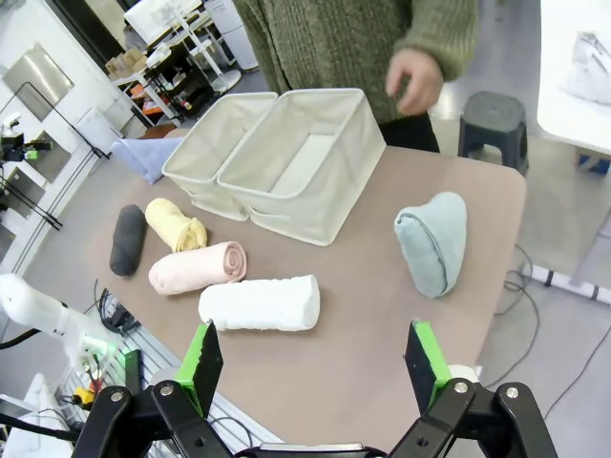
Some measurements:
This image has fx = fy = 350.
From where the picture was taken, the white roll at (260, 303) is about 54.8 centimetres away.
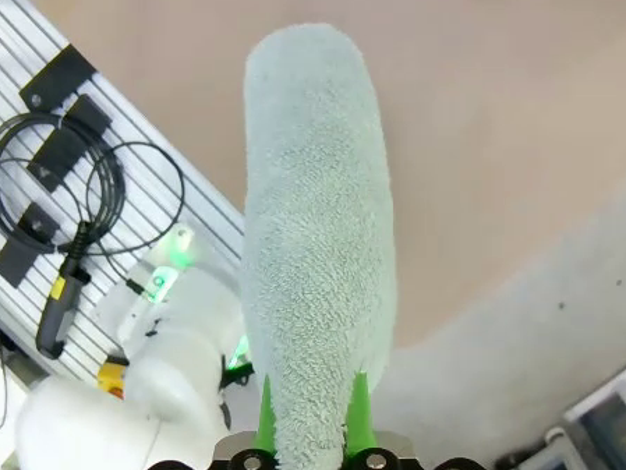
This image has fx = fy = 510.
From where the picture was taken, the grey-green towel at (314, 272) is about 14.6 centimetres away.
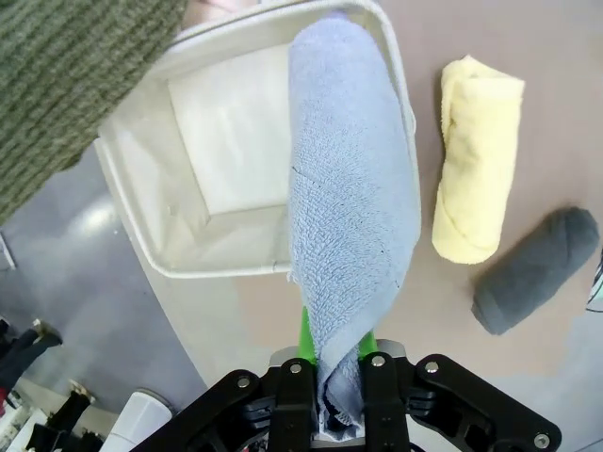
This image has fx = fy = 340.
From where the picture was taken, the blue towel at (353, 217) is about 13.4 centimetres away.
